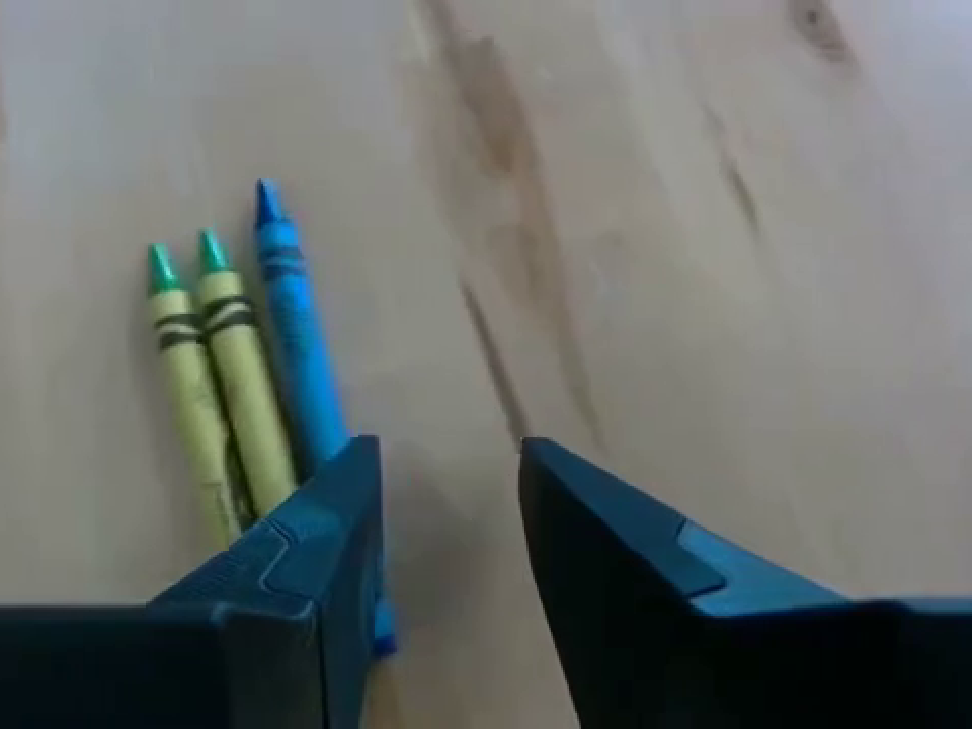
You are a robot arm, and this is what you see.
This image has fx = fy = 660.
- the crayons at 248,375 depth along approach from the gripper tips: 2 centimeters
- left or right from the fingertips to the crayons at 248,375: Left
